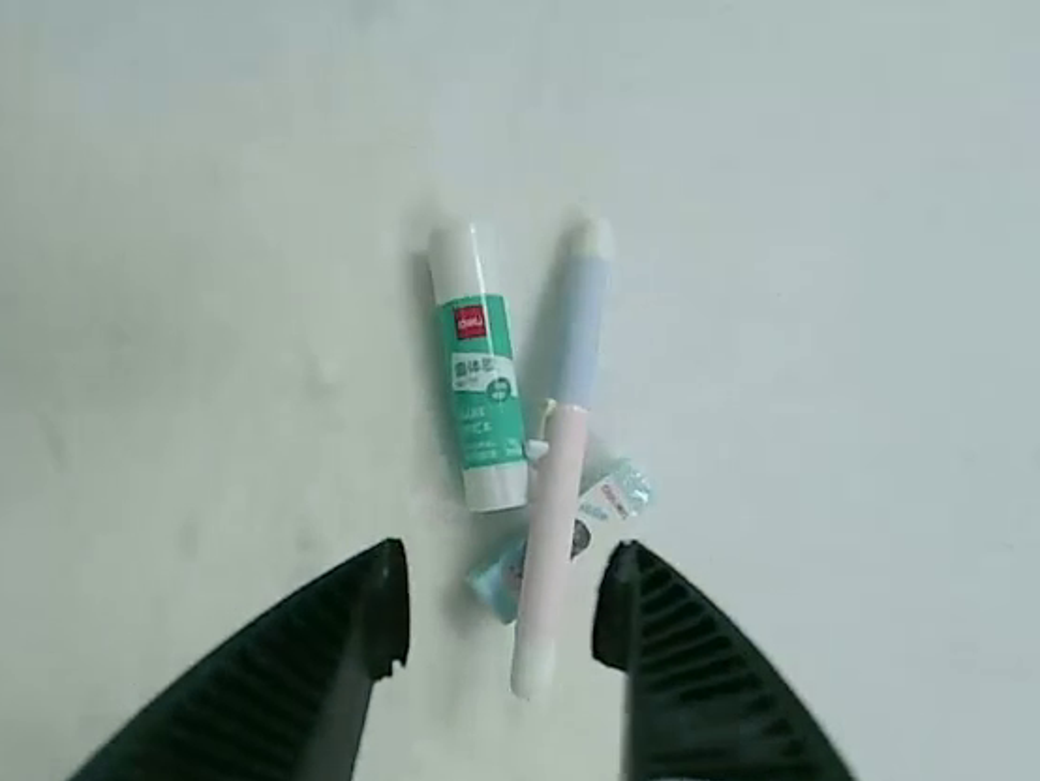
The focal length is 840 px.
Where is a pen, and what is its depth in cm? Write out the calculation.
Location: (592, 245)
Endpoints: (526, 698), (592, 220)
Apparent size = sqrt((592 - 526)**2 + (698 - 220)**2) = 483 px
True size ~ 14.7 cm
Depth = focal length * true size / apparent size = 840 * 14.7 / 483 = 25.6 cm
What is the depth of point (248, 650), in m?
0.114
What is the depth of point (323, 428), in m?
0.247
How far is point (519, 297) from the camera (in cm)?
26.1
